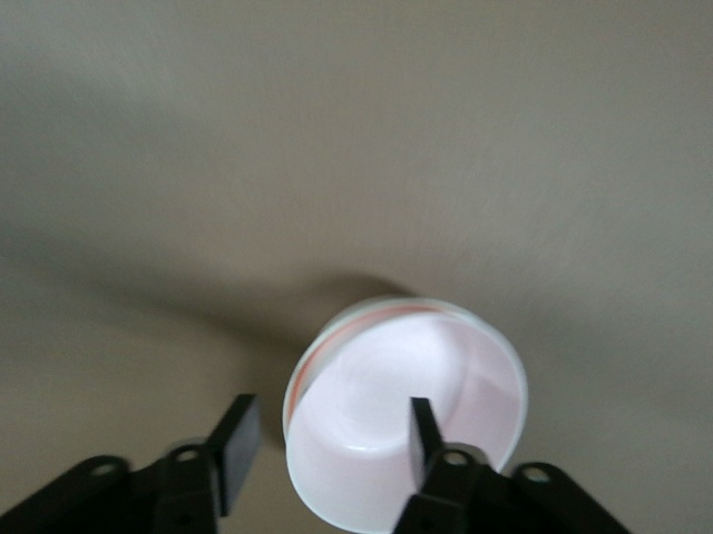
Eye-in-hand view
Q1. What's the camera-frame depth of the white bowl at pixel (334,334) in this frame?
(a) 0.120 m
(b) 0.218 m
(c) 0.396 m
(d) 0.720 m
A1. (b) 0.218 m

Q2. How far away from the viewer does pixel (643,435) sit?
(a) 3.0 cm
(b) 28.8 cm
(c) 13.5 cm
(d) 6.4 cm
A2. (b) 28.8 cm

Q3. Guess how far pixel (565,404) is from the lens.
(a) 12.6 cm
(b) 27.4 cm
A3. (b) 27.4 cm

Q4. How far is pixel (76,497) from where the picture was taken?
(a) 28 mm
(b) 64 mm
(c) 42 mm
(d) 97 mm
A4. (d) 97 mm

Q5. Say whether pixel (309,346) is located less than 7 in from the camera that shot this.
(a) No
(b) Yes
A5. (a) No

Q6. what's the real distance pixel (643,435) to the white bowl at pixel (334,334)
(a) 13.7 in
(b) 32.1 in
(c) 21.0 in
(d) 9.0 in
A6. (d) 9.0 in

